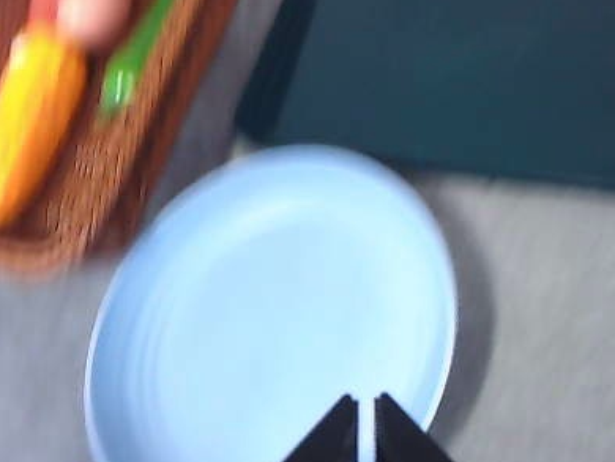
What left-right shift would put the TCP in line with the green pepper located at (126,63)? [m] left 0.143
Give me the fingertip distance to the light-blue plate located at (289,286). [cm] 25.4
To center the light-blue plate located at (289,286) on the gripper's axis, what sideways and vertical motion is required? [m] left 0.039, down 0.084
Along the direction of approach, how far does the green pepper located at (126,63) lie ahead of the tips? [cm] 33.8
